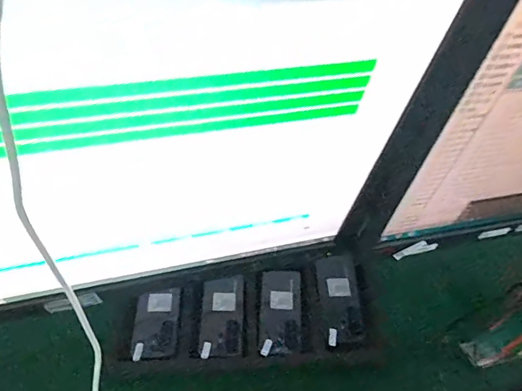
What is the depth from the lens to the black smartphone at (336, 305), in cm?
81.7
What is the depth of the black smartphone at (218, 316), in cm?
79.3
